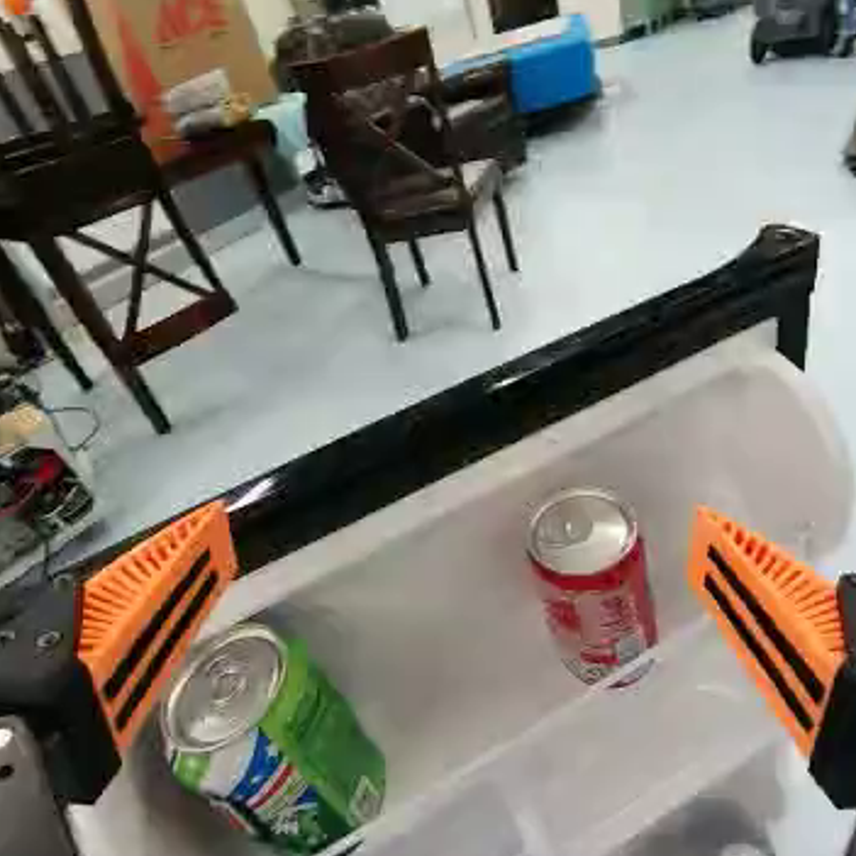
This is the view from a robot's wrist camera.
In image coordinates where y increases downward, which object has the bigger y value: the red can at pixel (x=598, y=598) or the green can at pixel (x=303, y=757)? -> The green can
For someone facing the camera, would it be right to tell them the red can at pixel (x=598, y=598) is on their right compared to the green can at pixel (x=303, y=757)? -> No
If the photo were read like a map with north at the top, which of the green can at pixel (x=303, y=757) or the red can at pixel (x=598, y=598) would be further north? -> The red can
Suppose a toy car drives from the red can at pixel (x=598, y=598) straight to the photo's right side. Does it have to cross the middle of the photo? -> No
